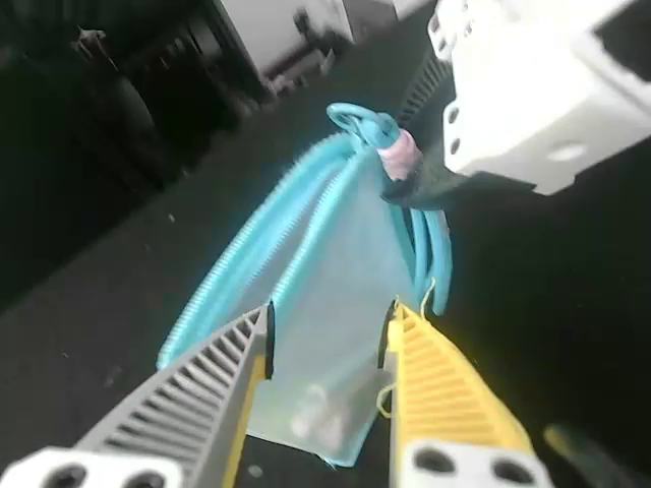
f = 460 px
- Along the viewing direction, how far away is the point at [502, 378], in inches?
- The camera is 12.7 inches from the point at [502, 378].
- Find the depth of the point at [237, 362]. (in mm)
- Approximately 110 millimetres.
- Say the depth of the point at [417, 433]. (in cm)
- It's 8.7 centimetres away.
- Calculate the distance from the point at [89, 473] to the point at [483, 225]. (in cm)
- Best guess: 38.1 centimetres.
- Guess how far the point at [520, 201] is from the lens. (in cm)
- Depth: 40.0 centimetres.
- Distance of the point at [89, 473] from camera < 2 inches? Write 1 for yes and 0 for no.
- 0
